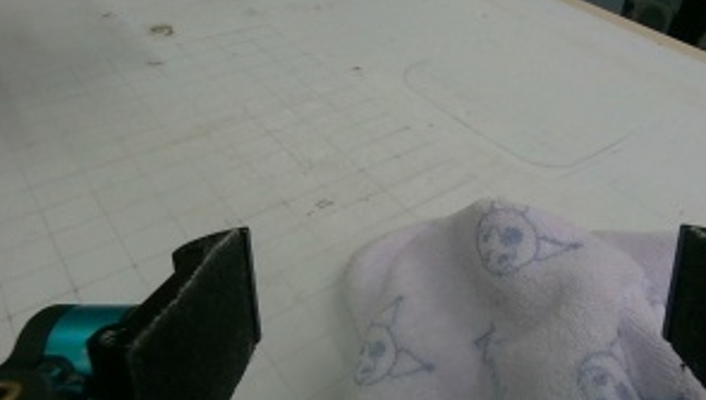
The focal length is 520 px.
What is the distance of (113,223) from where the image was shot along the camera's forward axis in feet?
0.818

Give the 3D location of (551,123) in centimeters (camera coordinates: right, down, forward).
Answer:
(12.5, -4.8, 31.8)

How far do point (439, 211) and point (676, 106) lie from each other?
209 mm

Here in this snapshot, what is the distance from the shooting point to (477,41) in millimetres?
412

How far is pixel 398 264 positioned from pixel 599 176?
163 millimetres

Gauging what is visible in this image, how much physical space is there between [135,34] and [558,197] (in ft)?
1.073

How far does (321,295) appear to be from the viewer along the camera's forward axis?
21.5cm

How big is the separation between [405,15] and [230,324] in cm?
40.8

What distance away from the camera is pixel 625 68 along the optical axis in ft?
1.254

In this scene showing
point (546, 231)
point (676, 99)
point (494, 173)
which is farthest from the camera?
point (676, 99)

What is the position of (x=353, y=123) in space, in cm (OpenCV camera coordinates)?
(0.1, -4.5, 31.6)

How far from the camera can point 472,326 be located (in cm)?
14.0

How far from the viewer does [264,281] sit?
221 mm

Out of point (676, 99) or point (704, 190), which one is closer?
point (704, 190)

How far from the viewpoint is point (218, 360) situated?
8.4 centimetres

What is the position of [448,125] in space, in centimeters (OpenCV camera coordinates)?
(5.9, -4.5, 31.5)

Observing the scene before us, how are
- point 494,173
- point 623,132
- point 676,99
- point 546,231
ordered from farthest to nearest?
point 676,99 > point 623,132 > point 494,173 > point 546,231

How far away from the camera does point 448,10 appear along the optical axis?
460 millimetres

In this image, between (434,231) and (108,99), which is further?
(108,99)

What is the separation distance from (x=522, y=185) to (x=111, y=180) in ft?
0.691

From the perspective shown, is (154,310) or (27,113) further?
(27,113)

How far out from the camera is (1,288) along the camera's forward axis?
22.1 cm

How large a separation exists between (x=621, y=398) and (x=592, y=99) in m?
0.285
